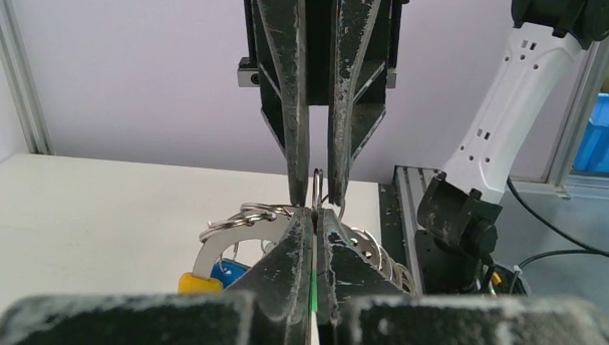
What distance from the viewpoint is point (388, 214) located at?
0.718m

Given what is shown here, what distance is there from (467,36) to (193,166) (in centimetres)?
57.4

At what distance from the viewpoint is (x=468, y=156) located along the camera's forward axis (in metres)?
0.484

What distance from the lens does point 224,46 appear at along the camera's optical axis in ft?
2.526

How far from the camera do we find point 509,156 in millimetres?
465

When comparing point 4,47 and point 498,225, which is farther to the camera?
point 4,47

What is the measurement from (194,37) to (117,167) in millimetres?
278

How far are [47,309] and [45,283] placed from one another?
620mm

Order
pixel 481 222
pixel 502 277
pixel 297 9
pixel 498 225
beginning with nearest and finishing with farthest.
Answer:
pixel 297 9
pixel 481 222
pixel 502 277
pixel 498 225

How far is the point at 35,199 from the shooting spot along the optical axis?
0.718 m

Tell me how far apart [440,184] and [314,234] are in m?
0.408

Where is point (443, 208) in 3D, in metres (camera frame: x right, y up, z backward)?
(0.160, -0.041, -0.491)

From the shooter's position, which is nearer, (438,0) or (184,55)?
(438,0)

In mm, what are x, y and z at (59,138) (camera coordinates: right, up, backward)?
(-498, 69, -897)

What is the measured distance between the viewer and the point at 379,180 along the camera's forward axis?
86.3 centimetres

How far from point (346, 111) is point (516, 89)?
376 millimetres

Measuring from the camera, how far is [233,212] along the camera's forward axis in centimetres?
70.2

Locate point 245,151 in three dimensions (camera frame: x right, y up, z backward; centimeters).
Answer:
(-11.6, 4.1, -86.4)

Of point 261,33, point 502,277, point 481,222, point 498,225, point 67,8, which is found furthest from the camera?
point 67,8

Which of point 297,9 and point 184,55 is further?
point 184,55

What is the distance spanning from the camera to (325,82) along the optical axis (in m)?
0.208

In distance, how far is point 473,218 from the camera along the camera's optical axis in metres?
0.469

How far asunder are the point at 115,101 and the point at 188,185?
0.777 ft
